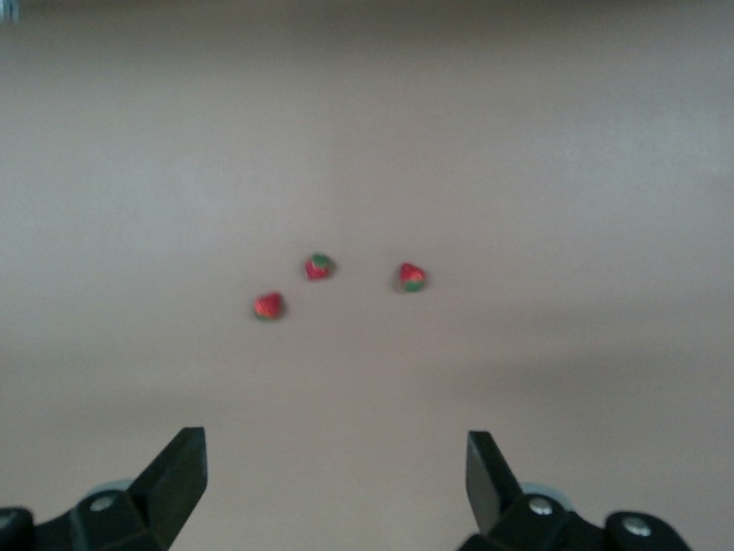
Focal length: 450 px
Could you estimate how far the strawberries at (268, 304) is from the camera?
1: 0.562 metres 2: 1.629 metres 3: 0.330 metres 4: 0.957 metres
1
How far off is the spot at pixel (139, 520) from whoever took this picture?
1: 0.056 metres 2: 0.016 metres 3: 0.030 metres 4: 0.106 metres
4
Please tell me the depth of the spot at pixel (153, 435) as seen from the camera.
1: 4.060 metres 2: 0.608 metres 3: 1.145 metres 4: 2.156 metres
2
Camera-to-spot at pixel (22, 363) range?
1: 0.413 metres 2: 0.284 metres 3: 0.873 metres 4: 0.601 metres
4
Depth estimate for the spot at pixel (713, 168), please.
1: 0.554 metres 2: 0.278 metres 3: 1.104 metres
1
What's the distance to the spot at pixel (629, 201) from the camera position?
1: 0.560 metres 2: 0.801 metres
1
